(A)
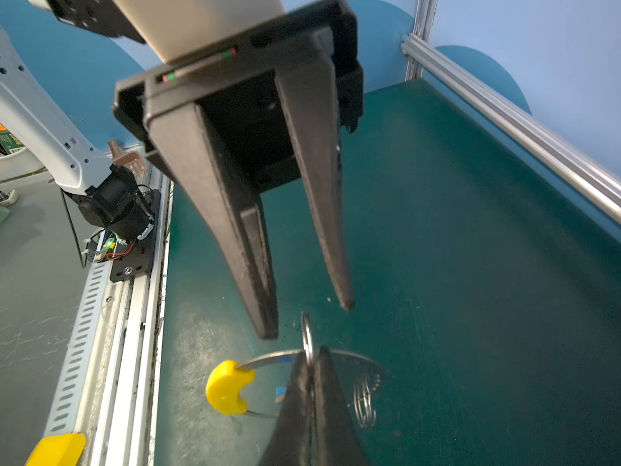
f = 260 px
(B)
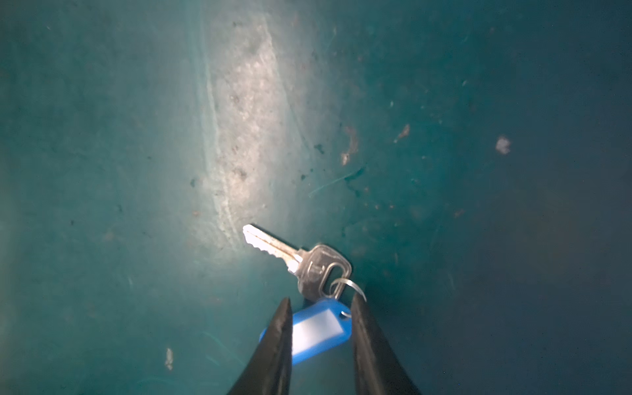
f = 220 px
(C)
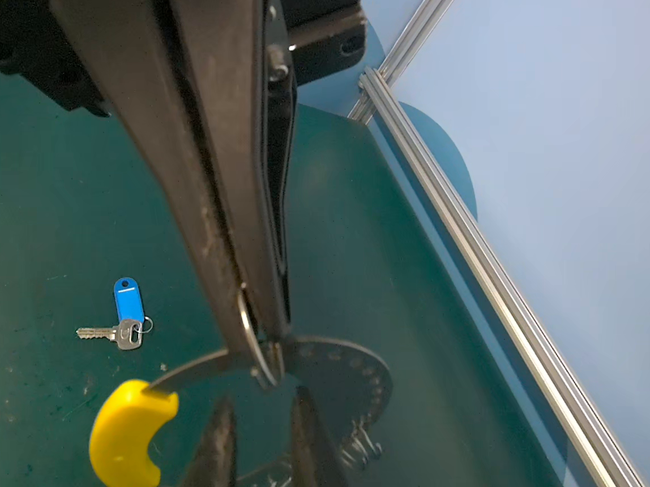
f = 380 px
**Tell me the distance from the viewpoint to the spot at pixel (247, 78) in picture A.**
Roughly 0.086 m

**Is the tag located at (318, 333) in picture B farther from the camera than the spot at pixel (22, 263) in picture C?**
No

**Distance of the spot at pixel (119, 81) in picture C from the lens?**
Roughly 0.069 m

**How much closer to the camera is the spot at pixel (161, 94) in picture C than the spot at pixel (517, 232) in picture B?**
0.021 m

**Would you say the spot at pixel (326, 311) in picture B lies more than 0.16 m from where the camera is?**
No

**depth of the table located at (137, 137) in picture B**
Roughly 0.111 m

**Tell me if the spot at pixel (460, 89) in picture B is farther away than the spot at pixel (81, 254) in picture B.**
No

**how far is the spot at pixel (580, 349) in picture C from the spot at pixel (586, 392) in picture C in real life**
Roughly 0.051 m

